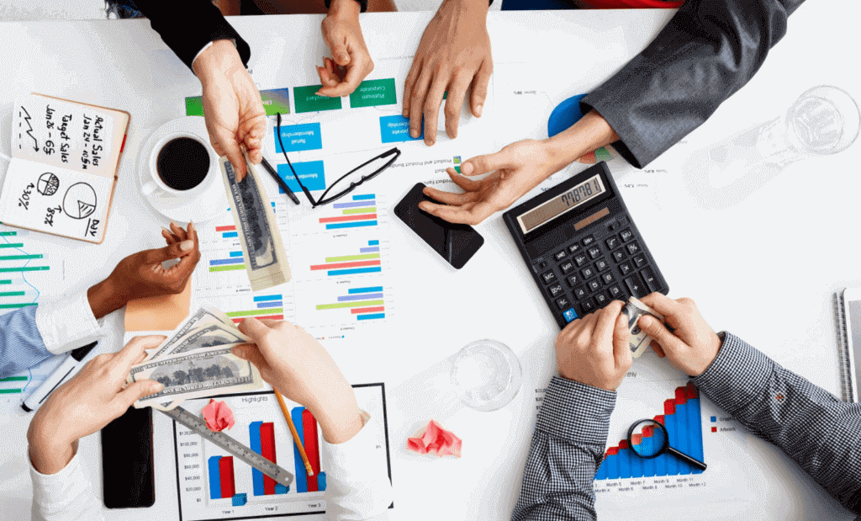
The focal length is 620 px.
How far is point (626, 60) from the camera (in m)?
0.78
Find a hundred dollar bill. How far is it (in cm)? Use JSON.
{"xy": [255, 229], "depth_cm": 73.0}
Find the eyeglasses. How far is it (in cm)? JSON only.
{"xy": [345, 178], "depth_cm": 75.9}
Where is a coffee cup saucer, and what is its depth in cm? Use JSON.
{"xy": [180, 203], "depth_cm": 73.9}
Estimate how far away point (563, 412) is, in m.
0.72
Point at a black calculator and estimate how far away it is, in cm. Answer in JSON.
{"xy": [583, 246], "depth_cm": 75.2}
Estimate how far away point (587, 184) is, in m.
0.76
